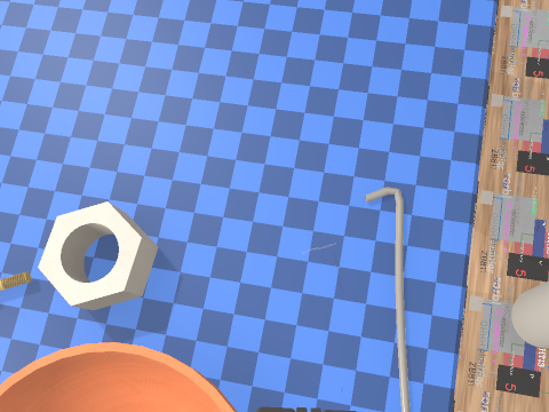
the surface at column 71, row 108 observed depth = 11.1 in
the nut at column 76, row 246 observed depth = 10.0 in
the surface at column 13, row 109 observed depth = 11.3 in
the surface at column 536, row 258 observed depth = 35.1 in
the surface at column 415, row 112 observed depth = 10.1 in
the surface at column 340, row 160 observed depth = 10.1 in
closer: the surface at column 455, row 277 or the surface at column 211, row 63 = the surface at column 455, row 277
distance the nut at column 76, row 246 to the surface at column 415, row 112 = 6.3 in
